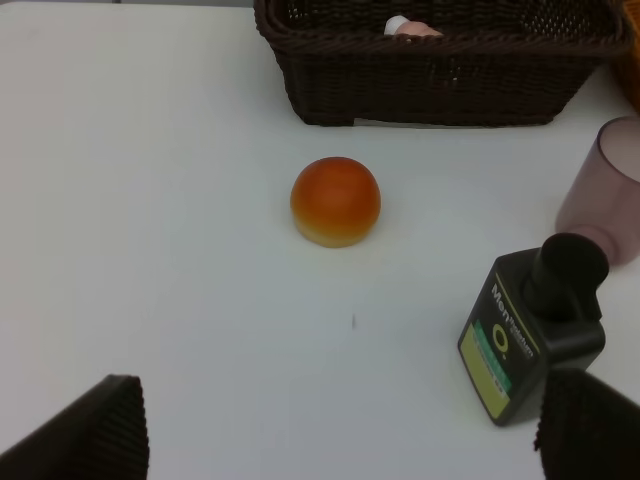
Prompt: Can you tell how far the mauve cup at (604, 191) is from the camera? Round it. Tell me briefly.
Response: About 39 cm from the camera.

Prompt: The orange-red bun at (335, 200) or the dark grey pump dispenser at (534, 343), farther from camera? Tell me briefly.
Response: Farther: the orange-red bun

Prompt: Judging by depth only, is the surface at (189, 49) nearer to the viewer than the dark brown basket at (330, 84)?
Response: No.

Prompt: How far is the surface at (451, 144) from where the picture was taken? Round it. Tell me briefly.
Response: About 52 cm from the camera.

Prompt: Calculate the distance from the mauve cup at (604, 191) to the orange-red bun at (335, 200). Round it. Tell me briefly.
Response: Looks like 17 cm.

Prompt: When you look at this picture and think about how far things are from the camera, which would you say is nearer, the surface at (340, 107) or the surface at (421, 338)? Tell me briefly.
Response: The surface at (421, 338) is nearer.

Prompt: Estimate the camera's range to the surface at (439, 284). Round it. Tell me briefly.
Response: Around 44 cm.

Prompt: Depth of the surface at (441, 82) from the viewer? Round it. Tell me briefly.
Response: Roughly 47 cm from the viewpoint.

